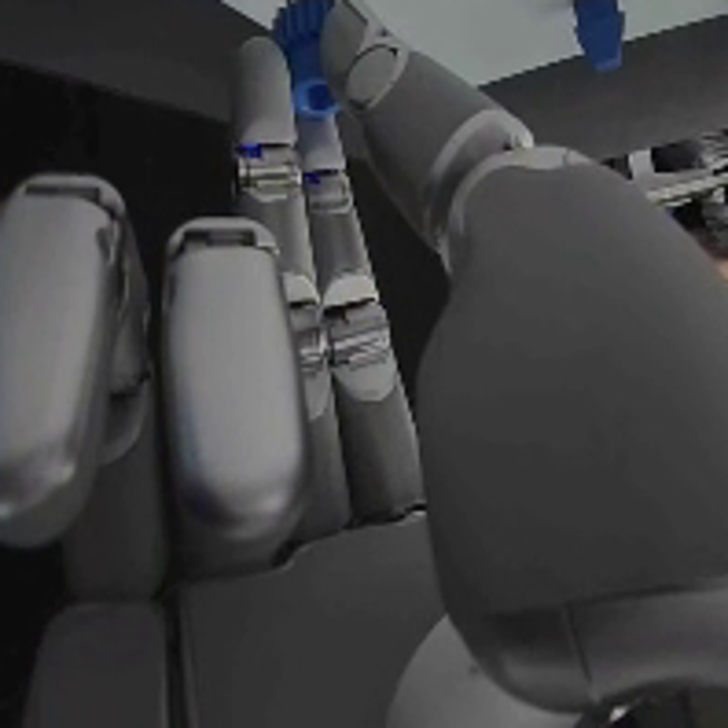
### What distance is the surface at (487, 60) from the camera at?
~22.0 cm

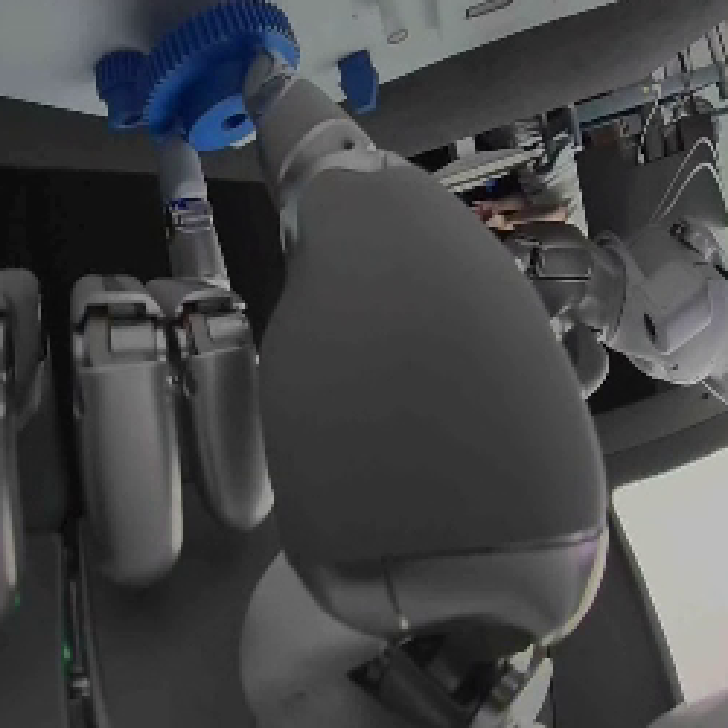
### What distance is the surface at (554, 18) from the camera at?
~19.9 cm

